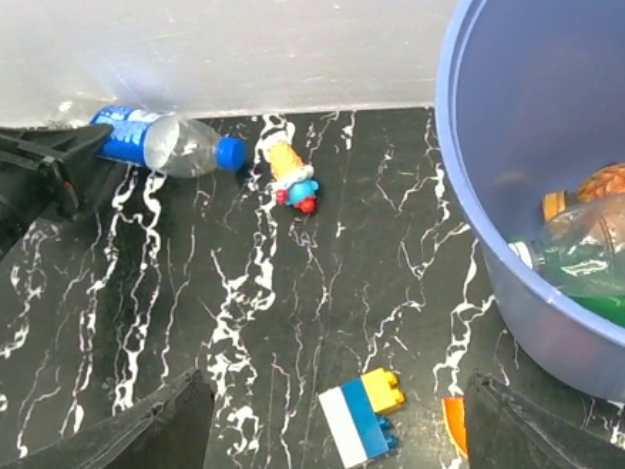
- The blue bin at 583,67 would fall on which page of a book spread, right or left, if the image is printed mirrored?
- Left.
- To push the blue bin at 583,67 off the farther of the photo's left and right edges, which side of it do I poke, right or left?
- Right.
